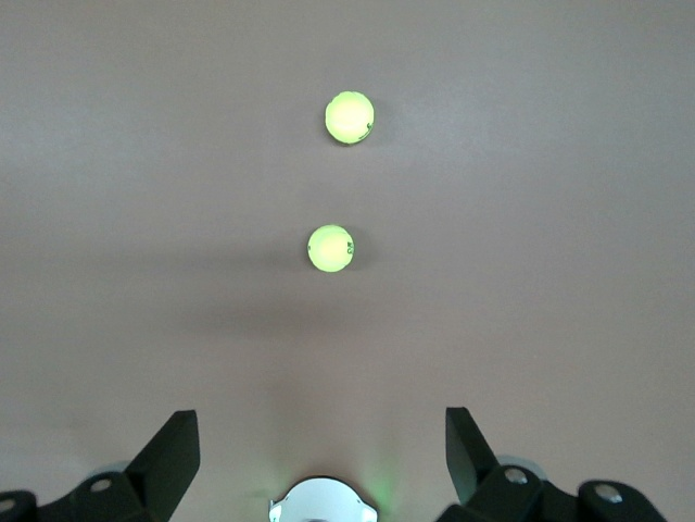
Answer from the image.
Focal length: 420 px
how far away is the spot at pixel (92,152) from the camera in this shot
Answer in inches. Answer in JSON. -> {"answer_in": 25.0}
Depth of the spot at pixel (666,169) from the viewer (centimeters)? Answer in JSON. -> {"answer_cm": 60.6}
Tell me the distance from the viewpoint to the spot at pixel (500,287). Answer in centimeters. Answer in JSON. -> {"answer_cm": 65.0}
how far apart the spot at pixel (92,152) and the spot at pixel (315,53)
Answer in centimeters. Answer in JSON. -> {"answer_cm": 36.9}
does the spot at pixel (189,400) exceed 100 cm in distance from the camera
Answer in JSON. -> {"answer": false}
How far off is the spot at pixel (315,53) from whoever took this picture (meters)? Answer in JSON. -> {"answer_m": 0.596}
